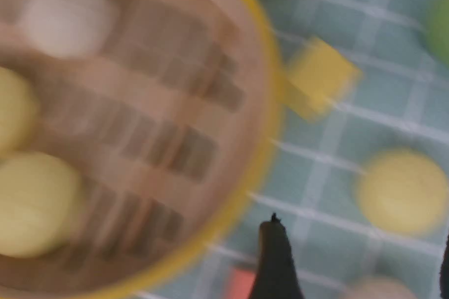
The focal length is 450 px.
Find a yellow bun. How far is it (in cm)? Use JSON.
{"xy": [403, 196], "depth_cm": 26.0}
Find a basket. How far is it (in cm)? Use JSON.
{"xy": [162, 111], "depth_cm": 27.2}
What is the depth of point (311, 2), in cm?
32.5
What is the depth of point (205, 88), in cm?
27.2
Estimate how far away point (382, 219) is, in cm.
26.8
